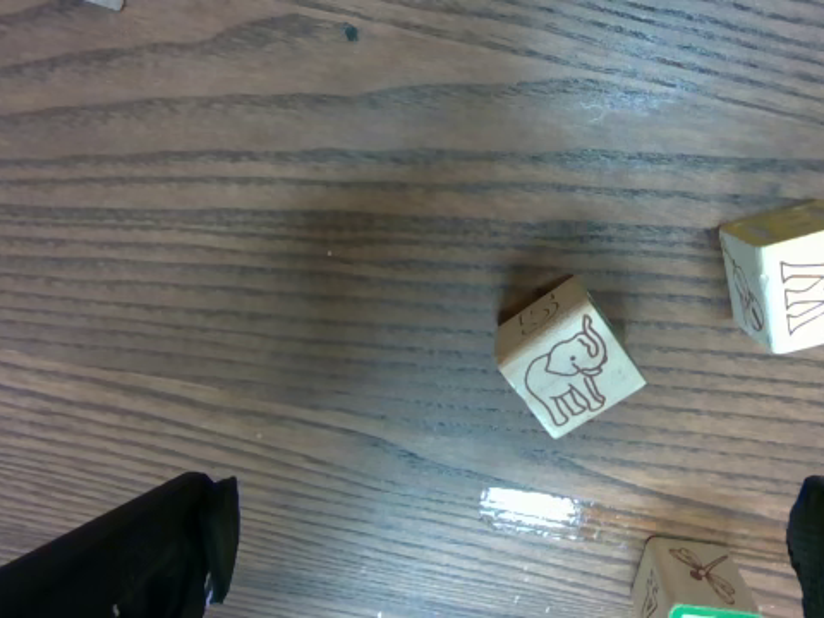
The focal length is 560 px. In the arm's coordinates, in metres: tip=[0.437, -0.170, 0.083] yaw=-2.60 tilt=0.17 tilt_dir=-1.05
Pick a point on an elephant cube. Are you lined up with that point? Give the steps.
Elephant cube: at (569, 357)
Spot straight below the gripper: (489, 357)
Offset right in the picture: about 0.021 m
Offset up in the picture: about 0.006 m
Picture right, in the arm's axes = (cos(yaw), sin(yaw)) = (cos(-2.60), sin(-2.60)) = (-0.857, -0.516)
Picture up, in the arm's axes = (-sin(yaw), cos(yaw)) = (0.516, -0.857)
Move = offset right * picture right + offset up * picture up = 0.021 * (-0.857, -0.516) + 0.006 * (0.516, -0.857) = (-0.015, -0.016) m
Goal = tip + move = (0.437, -0.170) + (-0.015, -0.016) = (0.422, -0.186) m
Length of the move = sqrt((-0.015)^2 + (-0.016)^2) = 0.022 m
Lined up (within 0.02 m)? 0.022 >= 0.02, so no
